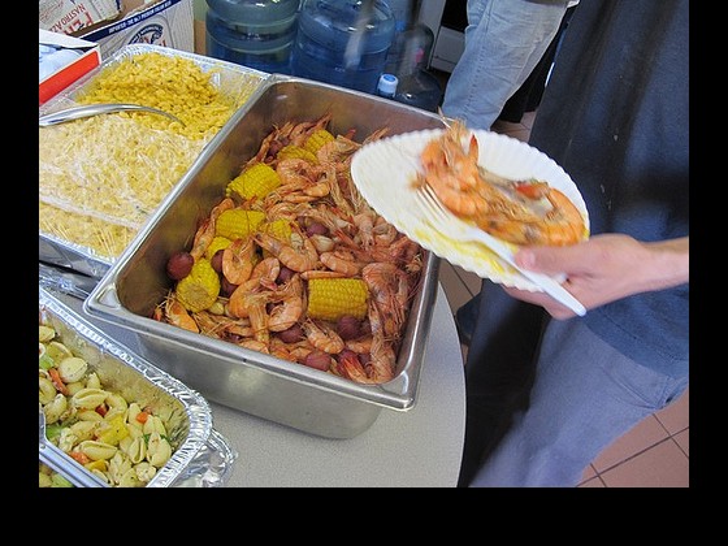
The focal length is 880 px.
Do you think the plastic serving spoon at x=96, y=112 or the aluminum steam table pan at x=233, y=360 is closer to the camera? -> aluminum steam table pan
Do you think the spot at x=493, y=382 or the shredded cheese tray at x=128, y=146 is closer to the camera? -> shredded cheese tray at x=128, y=146
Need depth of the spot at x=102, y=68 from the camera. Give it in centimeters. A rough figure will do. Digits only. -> 130
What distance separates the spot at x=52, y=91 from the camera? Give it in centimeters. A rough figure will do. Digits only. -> 124
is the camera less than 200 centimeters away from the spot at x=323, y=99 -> yes
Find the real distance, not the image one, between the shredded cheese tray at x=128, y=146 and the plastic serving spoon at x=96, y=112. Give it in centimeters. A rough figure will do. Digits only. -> 9
